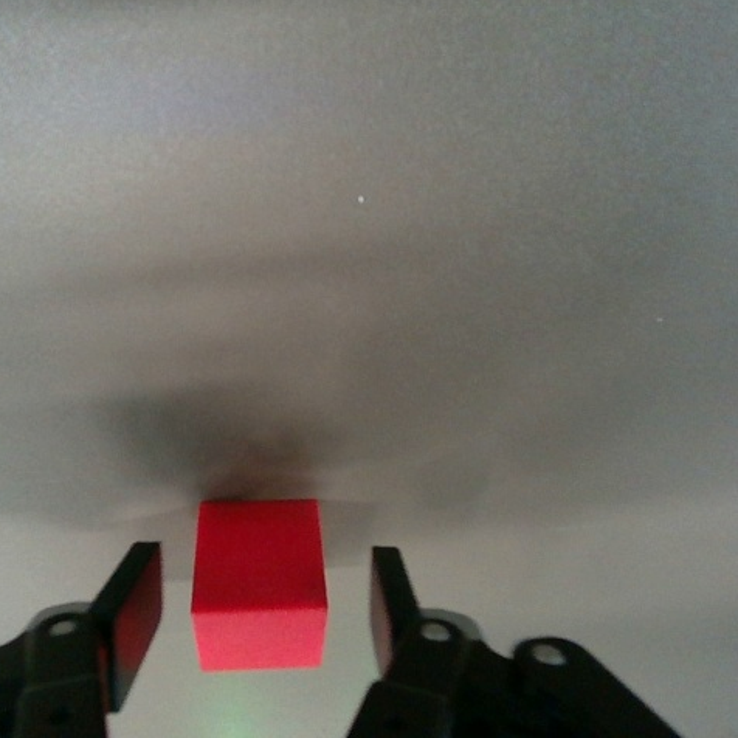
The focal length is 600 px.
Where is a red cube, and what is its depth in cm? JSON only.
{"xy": [258, 602], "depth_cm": 13.3}
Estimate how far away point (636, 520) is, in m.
0.188
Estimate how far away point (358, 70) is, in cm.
9.7
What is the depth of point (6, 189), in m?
0.107
